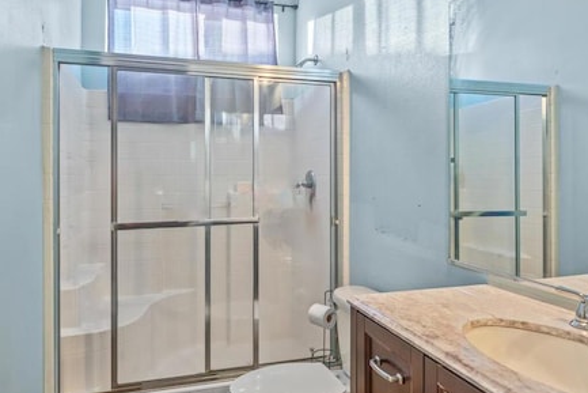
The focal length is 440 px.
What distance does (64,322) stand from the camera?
2.08 meters

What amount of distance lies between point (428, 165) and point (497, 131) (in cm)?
34

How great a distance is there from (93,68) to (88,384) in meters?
1.51

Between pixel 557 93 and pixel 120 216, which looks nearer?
pixel 557 93

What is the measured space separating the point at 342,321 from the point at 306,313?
0.58 metres

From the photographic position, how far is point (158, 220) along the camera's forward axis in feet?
7.43

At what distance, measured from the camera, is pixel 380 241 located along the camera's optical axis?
2071 mm

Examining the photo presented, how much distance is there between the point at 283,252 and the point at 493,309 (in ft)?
4.89

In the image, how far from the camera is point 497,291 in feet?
4.22

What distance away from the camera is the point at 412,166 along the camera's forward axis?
1.78m

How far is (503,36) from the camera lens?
131 centimetres

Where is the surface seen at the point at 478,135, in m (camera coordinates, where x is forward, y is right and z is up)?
(1.45, 0.60, 0.20)

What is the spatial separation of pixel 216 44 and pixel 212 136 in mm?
1032

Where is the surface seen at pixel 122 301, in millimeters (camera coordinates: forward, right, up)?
(2242, -866, -522)

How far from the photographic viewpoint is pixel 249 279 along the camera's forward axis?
2.47 meters

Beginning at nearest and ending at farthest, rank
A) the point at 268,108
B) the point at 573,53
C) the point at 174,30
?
the point at 573,53, the point at 268,108, the point at 174,30

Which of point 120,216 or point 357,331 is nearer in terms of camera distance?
point 357,331

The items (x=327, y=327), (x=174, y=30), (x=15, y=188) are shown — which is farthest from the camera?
(x=174, y=30)

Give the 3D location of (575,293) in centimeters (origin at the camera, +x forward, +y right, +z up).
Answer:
(110, 67, -23)

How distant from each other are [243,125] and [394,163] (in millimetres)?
882

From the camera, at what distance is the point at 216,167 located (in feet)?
7.69

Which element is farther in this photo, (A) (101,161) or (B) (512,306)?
(A) (101,161)

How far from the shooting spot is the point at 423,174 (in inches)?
67.4
